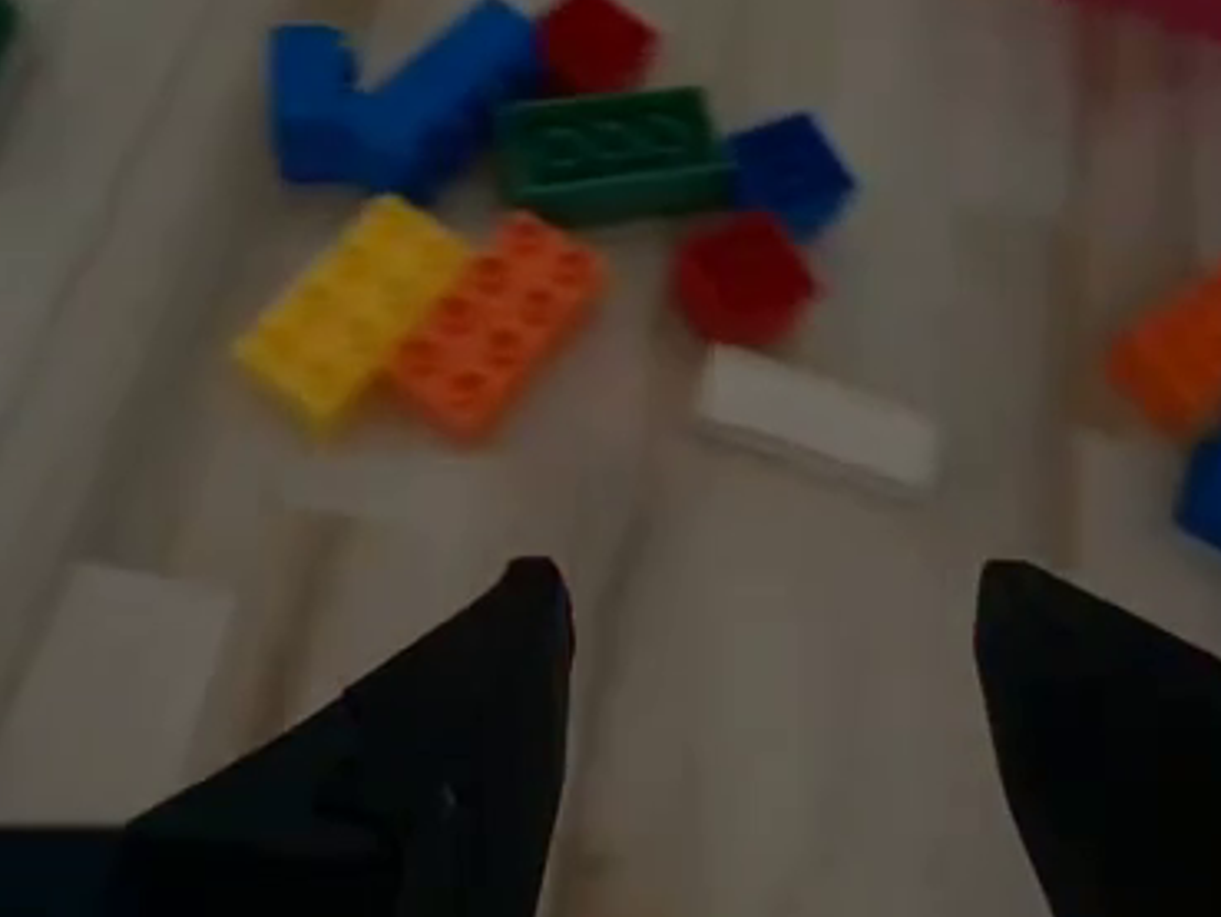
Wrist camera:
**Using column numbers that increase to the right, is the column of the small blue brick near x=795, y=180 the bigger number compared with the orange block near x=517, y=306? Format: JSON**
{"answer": "yes"}

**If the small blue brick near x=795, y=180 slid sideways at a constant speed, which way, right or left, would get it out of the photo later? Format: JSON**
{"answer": "left"}

